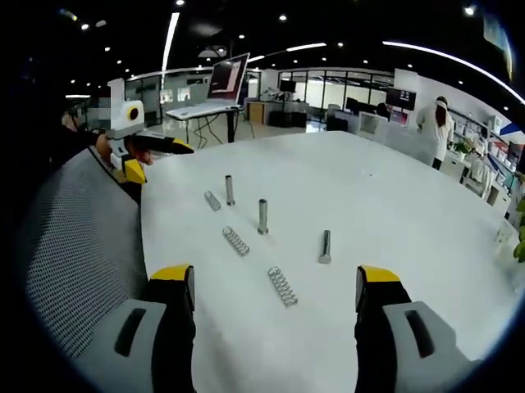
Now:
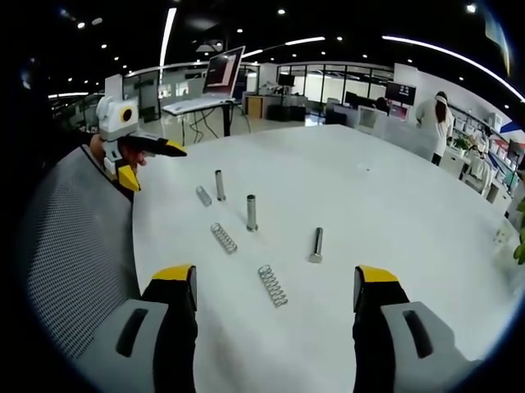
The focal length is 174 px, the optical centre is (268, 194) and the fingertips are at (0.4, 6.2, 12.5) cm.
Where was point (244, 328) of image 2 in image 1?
[254, 329]
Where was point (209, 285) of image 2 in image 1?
[221, 286]
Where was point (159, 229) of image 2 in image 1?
[168, 231]
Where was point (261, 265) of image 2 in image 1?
[270, 267]
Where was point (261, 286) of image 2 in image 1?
[271, 286]
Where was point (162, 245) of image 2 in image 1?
[172, 247]
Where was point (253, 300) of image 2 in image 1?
[264, 301]
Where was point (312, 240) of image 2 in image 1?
[321, 242]
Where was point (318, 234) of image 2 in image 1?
[327, 236]
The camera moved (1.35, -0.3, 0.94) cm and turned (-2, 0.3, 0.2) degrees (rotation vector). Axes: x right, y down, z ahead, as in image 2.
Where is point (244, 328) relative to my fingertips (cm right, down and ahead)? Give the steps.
In image 1: (254, 329)
Lens distortion: too large to triangulate
Depth by eye ≈ 13.4 cm
Right of the camera ≈ -2.5 cm
Down from the camera ≈ 13.5 cm
From the fingertips = (right, down, depth) - fingertips = (-2.5, 13.5, 13.4) - (0.4, 6.2, 12.5) = (-2.9, 7.3, 0.9) cm
Between the fingers? no
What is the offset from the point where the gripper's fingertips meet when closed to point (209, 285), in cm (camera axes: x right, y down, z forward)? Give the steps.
In image 1: (221, 286)
Lens distortion: too large to triangulate
Depth by eye ≈ 17.5 cm
Right of the camera ≈ -6.9 cm
Down from the camera ≈ 10.7 cm
From the fingertips = (right, down, depth) - fingertips = (-6.9, 10.7, 17.5) - (0.4, 6.2, 12.5) = (-7.3, 4.5, 5.0) cm
Between the fingers? no
